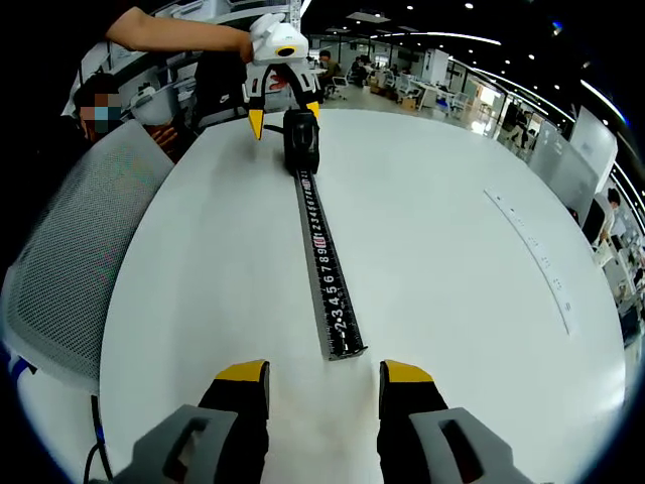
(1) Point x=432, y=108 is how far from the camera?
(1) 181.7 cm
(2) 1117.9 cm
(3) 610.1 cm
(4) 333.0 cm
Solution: (4)
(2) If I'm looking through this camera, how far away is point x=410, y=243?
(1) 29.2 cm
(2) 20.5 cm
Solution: (2)
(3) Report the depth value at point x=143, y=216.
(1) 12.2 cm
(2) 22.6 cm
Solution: (2)
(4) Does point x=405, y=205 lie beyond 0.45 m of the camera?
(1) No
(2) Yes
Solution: (1)
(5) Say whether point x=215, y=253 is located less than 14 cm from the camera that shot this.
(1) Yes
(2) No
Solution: (2)
